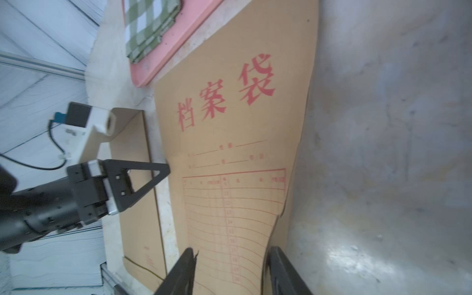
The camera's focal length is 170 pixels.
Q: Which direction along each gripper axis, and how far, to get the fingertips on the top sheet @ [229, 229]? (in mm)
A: Left: 4 mm; down: 58 mm; forward: 64 mm.
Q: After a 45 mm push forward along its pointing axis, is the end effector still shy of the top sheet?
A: Yes.
